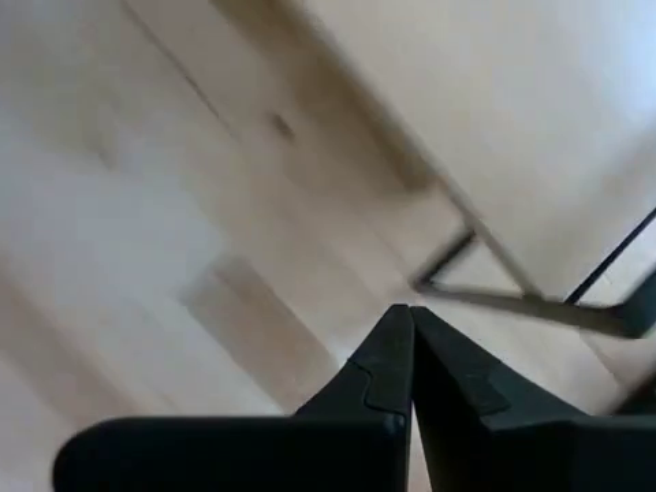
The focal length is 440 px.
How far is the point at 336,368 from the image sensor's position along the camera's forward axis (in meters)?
0.273

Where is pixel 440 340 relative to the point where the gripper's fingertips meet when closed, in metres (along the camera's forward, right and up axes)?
(-0.026, 0.000, 0.001)

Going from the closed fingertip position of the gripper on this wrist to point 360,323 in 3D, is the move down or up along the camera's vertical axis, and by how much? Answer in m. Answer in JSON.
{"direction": "down", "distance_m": 0.029}

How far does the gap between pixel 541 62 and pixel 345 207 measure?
15.6 cm

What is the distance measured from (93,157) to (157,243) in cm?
6.1

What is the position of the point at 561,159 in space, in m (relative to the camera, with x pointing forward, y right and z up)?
(0.138, 0.077, 0.029)

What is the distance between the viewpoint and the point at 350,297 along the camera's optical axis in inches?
10.89

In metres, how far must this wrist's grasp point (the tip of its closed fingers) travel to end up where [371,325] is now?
0.172

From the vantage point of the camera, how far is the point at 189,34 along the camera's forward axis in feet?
0.911

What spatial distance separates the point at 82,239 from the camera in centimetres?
26.5

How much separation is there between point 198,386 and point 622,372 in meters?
0.283

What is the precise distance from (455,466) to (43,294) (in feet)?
0.869

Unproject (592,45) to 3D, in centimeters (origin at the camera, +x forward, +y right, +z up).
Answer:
(14.1, 9.0, 6.8)

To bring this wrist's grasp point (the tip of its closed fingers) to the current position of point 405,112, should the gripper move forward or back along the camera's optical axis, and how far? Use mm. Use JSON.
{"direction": "forward", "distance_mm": 28}

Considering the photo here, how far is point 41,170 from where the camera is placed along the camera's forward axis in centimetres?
26.5

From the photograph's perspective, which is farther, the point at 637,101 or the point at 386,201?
the point at 386,201

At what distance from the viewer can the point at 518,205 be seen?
136mm

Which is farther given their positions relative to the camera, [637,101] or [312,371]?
[312,371]

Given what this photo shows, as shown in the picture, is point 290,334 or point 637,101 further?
point 290,334

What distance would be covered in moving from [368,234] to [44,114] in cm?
20.0

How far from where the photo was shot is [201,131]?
0.901 ft

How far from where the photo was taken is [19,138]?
0.265 m

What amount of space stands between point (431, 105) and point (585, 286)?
7.7 centimetres

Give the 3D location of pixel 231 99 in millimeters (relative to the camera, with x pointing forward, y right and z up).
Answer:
(278, -58, 90)

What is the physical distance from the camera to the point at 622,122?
14.0 cm
